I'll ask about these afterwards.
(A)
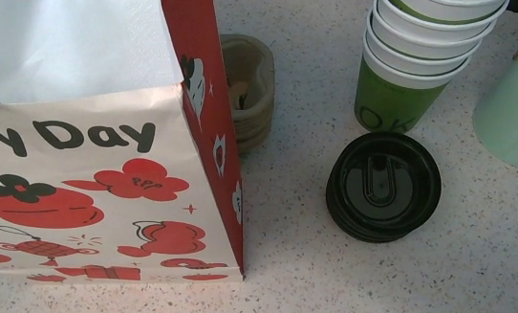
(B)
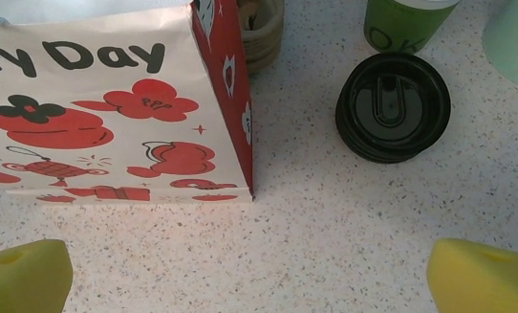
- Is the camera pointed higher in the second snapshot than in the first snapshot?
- No
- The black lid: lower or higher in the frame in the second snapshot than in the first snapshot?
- Higher
